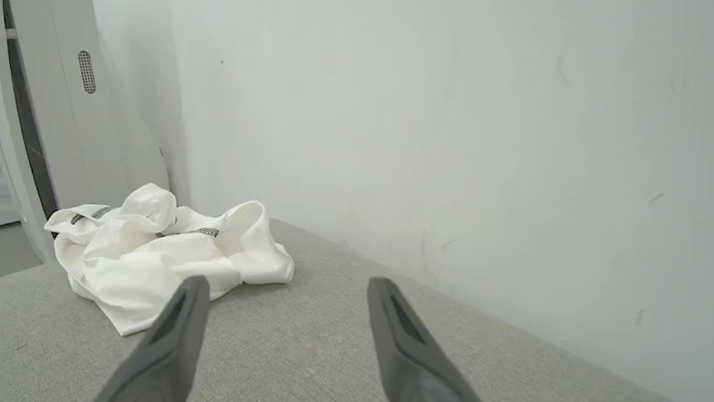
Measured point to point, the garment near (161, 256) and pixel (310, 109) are 44cm apart.
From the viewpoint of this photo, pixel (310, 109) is 72cm away.
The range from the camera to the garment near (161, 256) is 35cm.
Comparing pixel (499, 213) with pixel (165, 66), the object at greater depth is pixel (165, 66).
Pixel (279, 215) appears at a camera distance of 85cm.
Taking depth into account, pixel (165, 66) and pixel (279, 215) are 53cm apart.
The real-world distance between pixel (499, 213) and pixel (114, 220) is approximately 45cm.
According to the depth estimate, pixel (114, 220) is 38cm from the camera.
